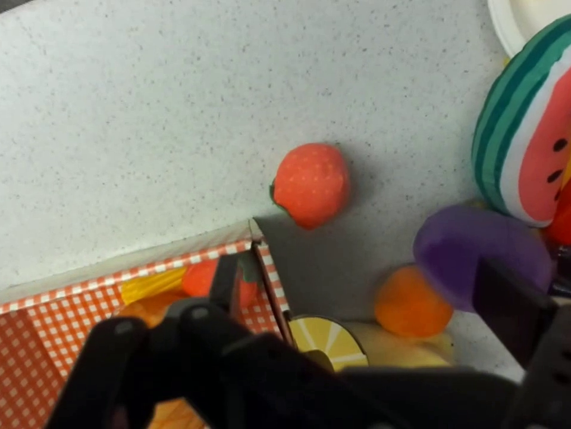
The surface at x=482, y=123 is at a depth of 10.9 inches.
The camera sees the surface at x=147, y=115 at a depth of 12.4 inches.
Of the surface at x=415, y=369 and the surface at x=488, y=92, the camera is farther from the surface at x=488, y=92.
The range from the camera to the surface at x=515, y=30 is 10.7 inches.
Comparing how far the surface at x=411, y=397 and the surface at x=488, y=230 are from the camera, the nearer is the surface at x=411, y=397.
